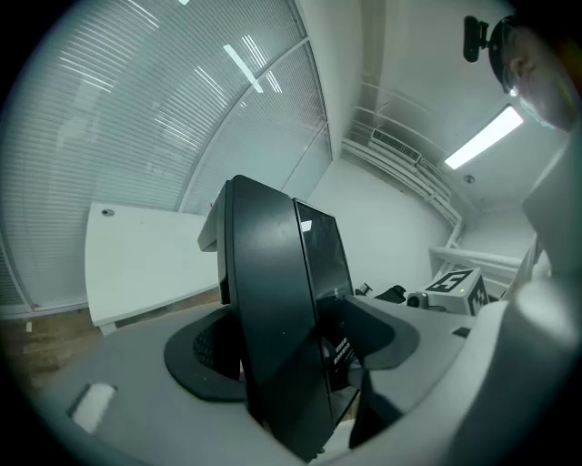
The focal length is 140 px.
Query: please estimate depth for pixel column 254, row 314
Use cm. Round it.
Result: Pixel column 254, row 314 appears at a camera distance of 8 cm.
Query: How far is pixel column 364, row 127 from me, looking through this camera? Use cm. Round it.
Result: Measured from the camera, pixel column 364, row 127 is 211 cm away.
Query: Could you check which is nearer to the camera, pixel column 285, row 124 or pixel column 300, row 289?
Result: Comparing how far pixel column 285, row 124 and pixel column 300, row 289 are from the camera, the nearer is pixel column 300, row 289.
Query: How far off is pixel column 398, row 156 from whoever took this picture? Use cm. Round it.
Result: In this image, the depth of pixel column 398, row 156 is roughly 180 cm.
